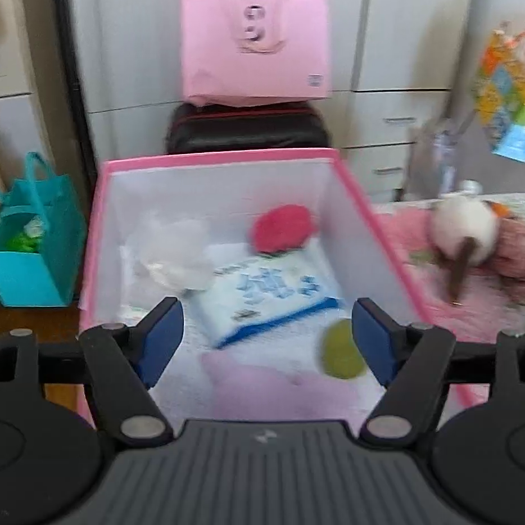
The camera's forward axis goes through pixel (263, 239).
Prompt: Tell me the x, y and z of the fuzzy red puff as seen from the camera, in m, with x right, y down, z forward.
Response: 0.017, 0.017, 0.374

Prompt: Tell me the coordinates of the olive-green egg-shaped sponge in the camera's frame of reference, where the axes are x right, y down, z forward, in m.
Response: 0.062, 0.115, 0.312

